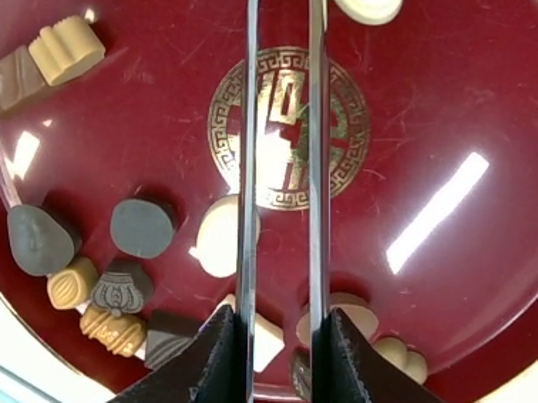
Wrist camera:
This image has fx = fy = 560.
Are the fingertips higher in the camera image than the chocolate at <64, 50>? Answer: no
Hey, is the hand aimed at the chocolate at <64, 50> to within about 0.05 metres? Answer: no
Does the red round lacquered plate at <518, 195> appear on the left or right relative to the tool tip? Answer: right
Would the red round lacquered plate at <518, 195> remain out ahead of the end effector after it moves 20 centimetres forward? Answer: no
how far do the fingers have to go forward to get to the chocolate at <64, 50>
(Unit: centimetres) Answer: 11.6 centimetres
